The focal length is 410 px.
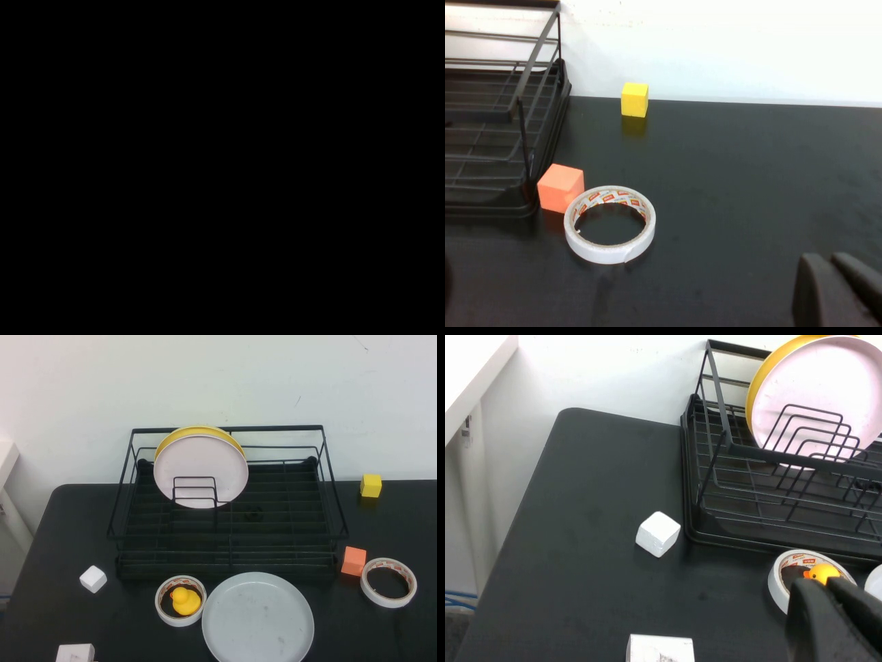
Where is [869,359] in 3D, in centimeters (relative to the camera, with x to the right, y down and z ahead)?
(28.4, -19.9, 56.7)

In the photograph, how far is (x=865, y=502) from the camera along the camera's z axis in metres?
0.602

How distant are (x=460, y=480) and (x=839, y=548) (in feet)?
2.202

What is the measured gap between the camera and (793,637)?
110 mm

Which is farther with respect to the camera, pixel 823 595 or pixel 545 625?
pixel 545 625

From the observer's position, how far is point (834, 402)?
1.972 feet

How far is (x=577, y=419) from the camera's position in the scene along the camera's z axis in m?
0.667

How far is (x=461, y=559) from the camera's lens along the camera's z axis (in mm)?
1011

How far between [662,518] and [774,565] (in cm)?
13.6

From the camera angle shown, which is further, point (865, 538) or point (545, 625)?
point (865, 538)

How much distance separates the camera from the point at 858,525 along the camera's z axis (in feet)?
1.776

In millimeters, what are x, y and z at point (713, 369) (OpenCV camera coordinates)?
(73, -192, 588)

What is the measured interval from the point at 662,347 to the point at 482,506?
0.468 meters

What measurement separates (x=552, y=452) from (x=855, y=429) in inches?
17.43

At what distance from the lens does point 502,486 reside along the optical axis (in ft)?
2.873

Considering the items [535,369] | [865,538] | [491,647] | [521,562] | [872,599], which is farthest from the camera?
[535,369]

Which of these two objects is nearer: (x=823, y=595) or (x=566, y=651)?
(x=823, y=595)

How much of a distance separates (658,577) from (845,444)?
353 mm

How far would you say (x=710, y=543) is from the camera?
49.2cm

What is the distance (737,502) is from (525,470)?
1.608 feet

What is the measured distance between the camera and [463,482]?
2.555 feet

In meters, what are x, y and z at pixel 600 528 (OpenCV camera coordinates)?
(-0.071, 0.029, 0.481)

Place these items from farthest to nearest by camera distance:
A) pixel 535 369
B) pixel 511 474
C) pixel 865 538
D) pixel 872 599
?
pixel 511 474 → pixel 535 369 → pixel 865 538 → pixel 872 599
